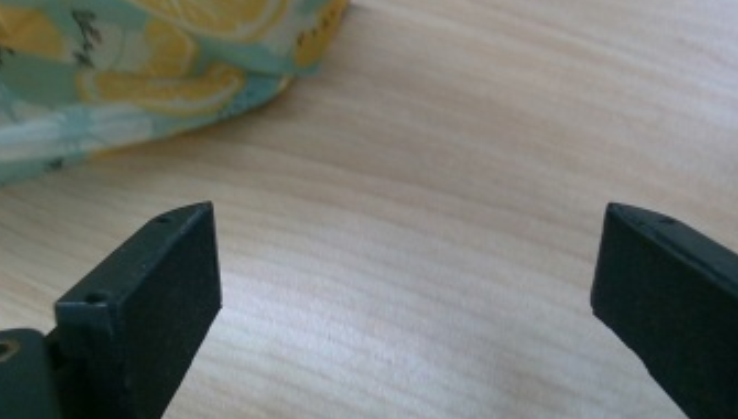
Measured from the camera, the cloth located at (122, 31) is 14 cm away.
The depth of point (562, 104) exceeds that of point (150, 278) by 10 cm.
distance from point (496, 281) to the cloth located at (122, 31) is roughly 13 cm
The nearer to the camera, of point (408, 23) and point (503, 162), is point (503, 162).
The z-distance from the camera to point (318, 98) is 18 cm.
